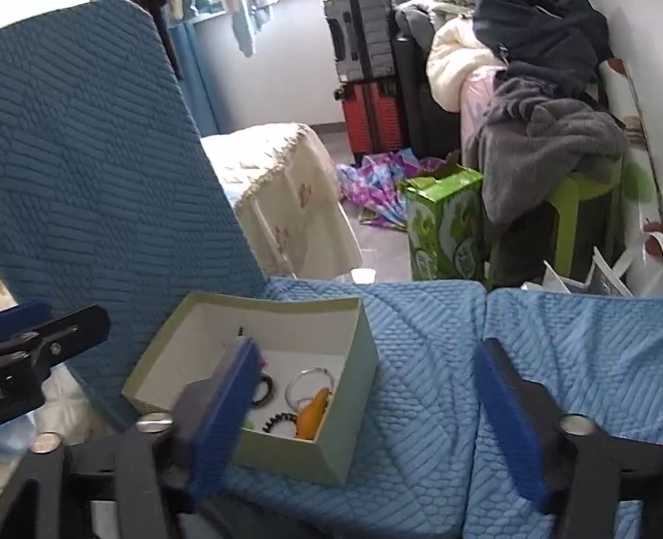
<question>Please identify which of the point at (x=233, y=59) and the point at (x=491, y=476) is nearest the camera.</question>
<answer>the point at (x=491, y=476)</answer>
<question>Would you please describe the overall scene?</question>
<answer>This is a cluttered room seen past dark gripper parts, with a blue quilted seat cover in the foreground and an open box of small items resting on it. Behind it are a piece of furniture draped in a cream cloth, a green patterned box and some stacked suitcases. A pile of clothes and fabric sits on the right.</answer>
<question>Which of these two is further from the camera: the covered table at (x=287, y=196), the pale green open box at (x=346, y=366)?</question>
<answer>the covered table</answer>
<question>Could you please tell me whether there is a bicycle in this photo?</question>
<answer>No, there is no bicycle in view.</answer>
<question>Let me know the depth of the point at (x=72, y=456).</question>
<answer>about 74 mm</answer>
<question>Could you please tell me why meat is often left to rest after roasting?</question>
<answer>Resting helps the meat hold on to its juices when it is carved.</answer>
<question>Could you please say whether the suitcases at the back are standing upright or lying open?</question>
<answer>The suitcases appear to be closed rather than lying open.</answer>
